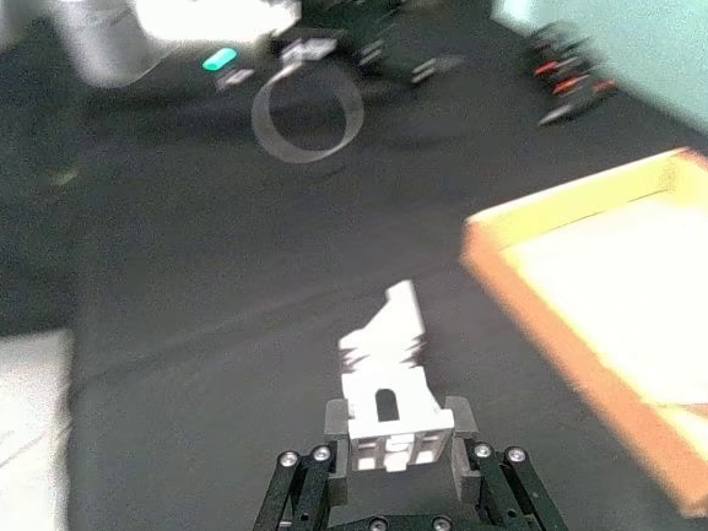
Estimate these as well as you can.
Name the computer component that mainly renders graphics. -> The GPU (graphics card)
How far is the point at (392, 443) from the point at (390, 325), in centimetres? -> Approximately 12.0 centimetres
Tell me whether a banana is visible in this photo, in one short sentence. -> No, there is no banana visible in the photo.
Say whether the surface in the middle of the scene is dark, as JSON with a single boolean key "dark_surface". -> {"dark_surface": true}
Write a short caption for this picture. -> Gripper at a white model building
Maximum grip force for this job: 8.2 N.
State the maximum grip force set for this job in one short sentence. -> The maximum grip force is 8.2 N.
